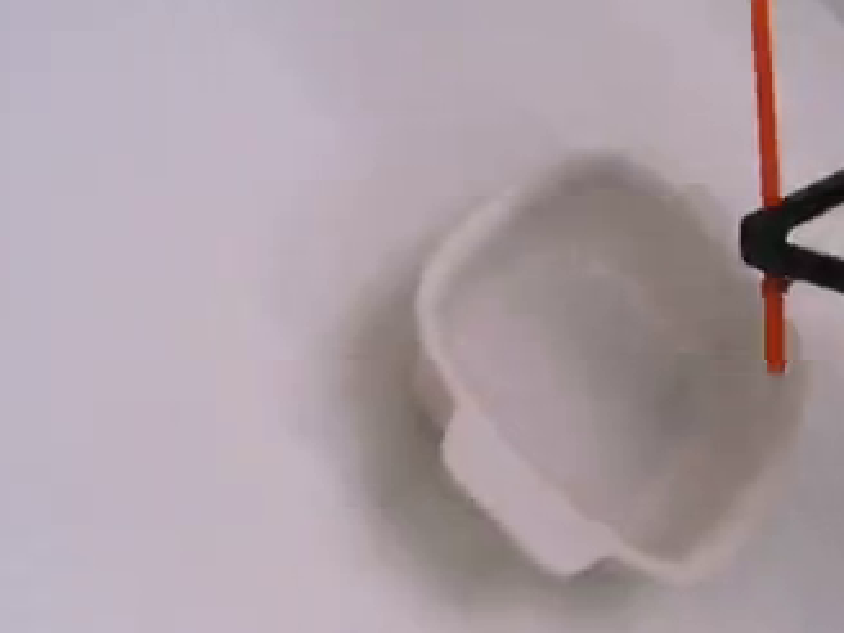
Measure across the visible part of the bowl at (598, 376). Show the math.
Physical size: about 15.8 cm
Edges: (502, 197), (704, 574)
Apparent size = sqrt((704 - 502)^2 + (574 - 197)^2) = 428 px
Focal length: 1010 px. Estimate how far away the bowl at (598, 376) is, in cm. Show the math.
Depth = focal length * physical size / apparent size = 1010 * 15.8 / 428 = 37.3 cm
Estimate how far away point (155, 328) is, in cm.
30.2
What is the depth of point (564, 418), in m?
0.39
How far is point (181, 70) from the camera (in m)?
0.36
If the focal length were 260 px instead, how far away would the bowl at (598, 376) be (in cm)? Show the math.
Depth = focal length * physical size / apparent size = 260 * 15.8 / 428 = 9.6 cm
